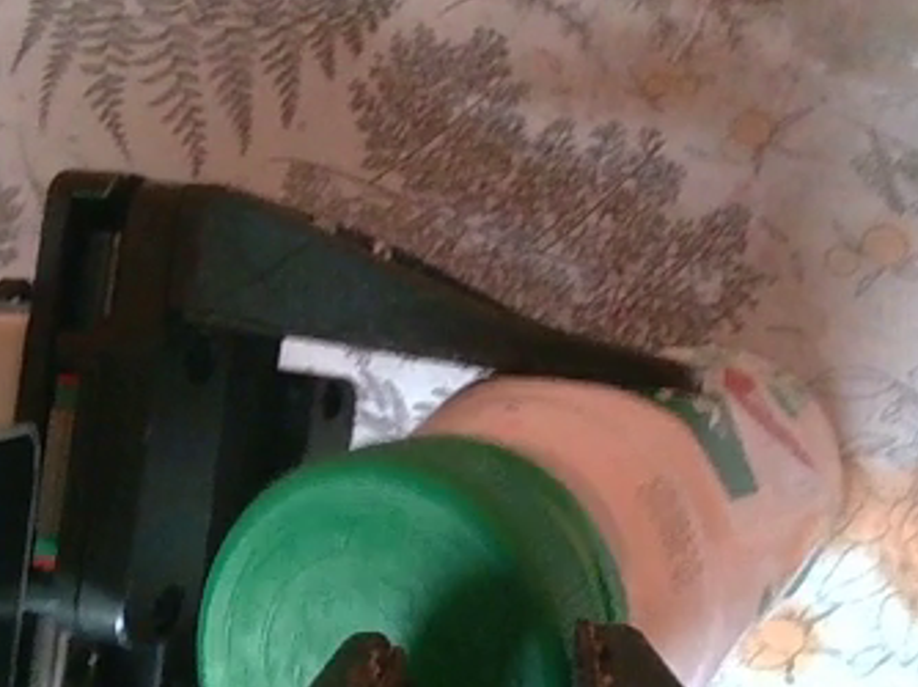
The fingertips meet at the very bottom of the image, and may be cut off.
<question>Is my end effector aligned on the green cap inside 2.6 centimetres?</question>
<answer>Yes</answer>
